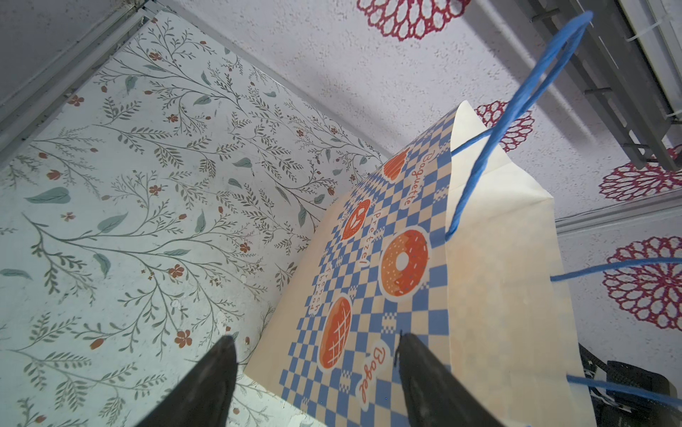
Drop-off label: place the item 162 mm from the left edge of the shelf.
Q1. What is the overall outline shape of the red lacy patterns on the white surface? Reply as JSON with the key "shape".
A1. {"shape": "circle"}

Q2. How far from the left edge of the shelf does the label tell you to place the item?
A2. 162 mm

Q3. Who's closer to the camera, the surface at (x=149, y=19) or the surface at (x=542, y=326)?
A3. surface at (x=542, y=326)

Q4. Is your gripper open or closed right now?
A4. My gripper is open.

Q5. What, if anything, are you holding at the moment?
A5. I don't appear to be holding anything.

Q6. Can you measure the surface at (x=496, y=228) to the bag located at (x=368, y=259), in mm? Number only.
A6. 199

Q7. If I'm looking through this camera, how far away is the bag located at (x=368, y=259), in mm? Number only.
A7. 210

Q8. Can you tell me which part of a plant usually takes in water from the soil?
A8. The roots usually take in water from the soil.

